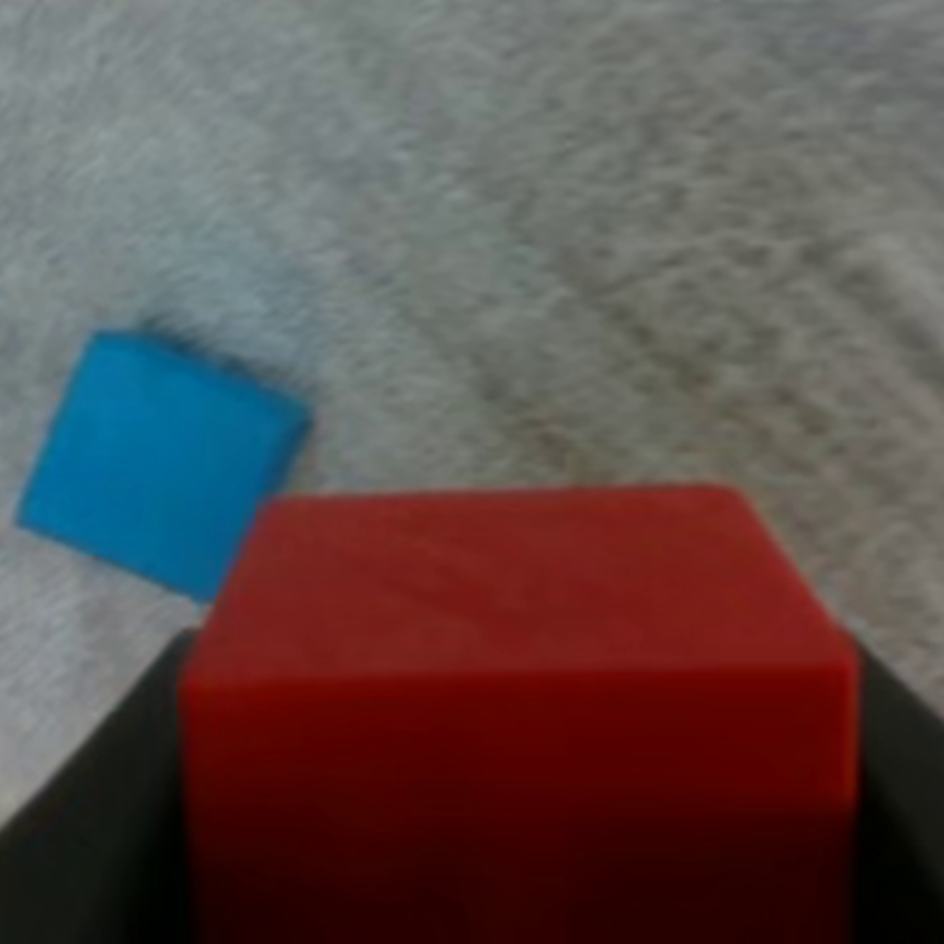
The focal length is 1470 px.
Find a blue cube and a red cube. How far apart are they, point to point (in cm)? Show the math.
Blue cube: pixel (163, 452), depth ≈ 28.2 cm
Red cube: pixel (484, 714), depth ≈ 9.6 cm
Gap across the image ≈ 5.5 cm
Depth gap = 28.2 - 9.6 = 18.6 cm
Total distance = sqrt(gap across the image^2 + depth gap^2) = sqrt(5.5^2 + 18.6^2) = 19.4 cm
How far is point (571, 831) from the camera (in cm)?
9.7
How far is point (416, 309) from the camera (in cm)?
31.2
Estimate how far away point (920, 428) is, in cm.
30.7
